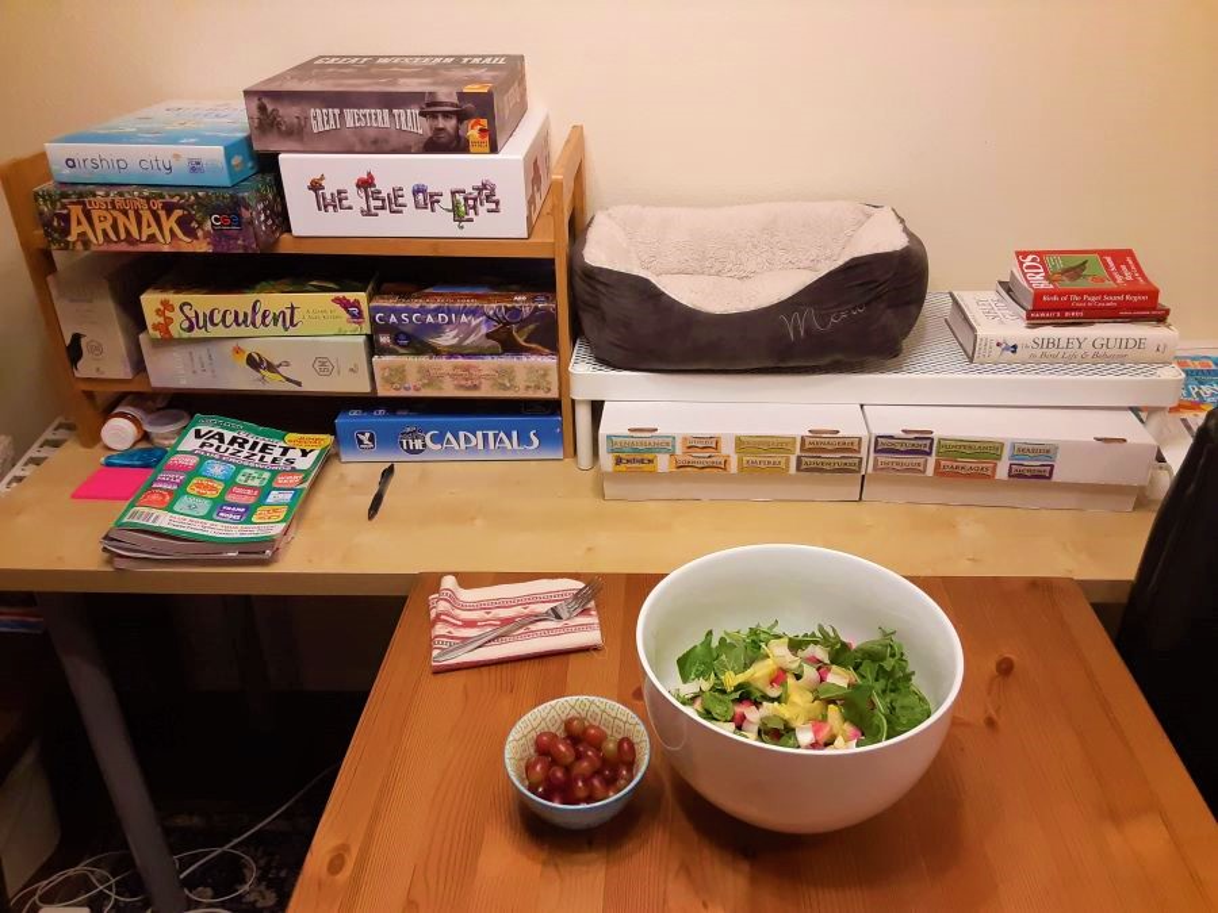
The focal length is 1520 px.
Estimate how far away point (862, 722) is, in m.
1.306
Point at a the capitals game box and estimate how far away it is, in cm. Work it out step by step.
Position in the image: (451, 433)
Edge pixels: (337, 436), (562, 430)
Size in pixels = √((562 - 337)² + (436 - 430)²) = 225 px
Real size ≈ 27.7 cm
Distance = focal length · real size / size in pixels = 1520 · 27.7 / 225 = 187.1 cm
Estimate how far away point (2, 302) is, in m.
2.120
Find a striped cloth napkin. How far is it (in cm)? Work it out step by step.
Position in the image: (504, 610)
Edge pixels: (432, 621), (600, 621)
Size in pixels = 600 - 432 = 168 px
Real size ≈ 17.1 cm
Distance = focal length · real size / size in pixels = 1520 · 17.1 / 168 = 154.7 cm
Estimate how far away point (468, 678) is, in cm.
148.5
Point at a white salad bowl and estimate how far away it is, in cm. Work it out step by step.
Position in the image: (795, 610)
Edge pixels: (651, 591), (927, 764)
Size in pixels = √((927 - 651)² + (764 - 591)²) = 326 px
Real size ≈ 29.2 cm
Distance = focal length · real size / size in pixels = 1520 · 29.2 / 326 = 136.1 cm
